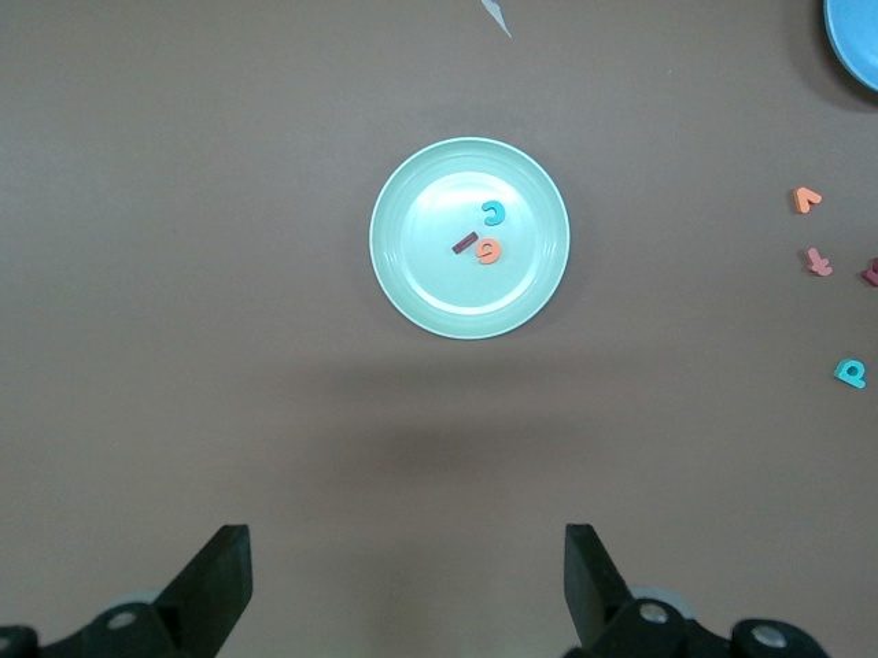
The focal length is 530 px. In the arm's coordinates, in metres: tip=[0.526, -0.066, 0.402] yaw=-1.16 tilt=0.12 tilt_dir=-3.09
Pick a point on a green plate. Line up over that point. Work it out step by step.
Green plate: pixel (453, 295)
Spot straight below the gripper: (449, 319)
Gap right in the picture: about 0.004 m
Gap up in the picture: about 0.024 m
Picture right, in the arm's axes = (cos(yaw), sin(yaw)) = (cos(-1.16), sin(-1.16)) = (0.399, -0.917)
Picture up, in the arm's axes = (-sin(yaw), cos(yaw)) = (0.917, 0.399)
Move = gap right * picture right + gap up * picture up = 0.004 * (0.399, -0.917) + 0.024 * (0.917, 0.399) = (0.024, 0.006) m
Goal = tip + move = (0.526, -0.066) + (0.024, 0.006) = (0.550, -0.060) m
Distance to move = sqrt(0.024^2 + 0.006^2) = 0.025 m
Already lined up (within 0.02 m)? 0.025 >= 0.02, so no
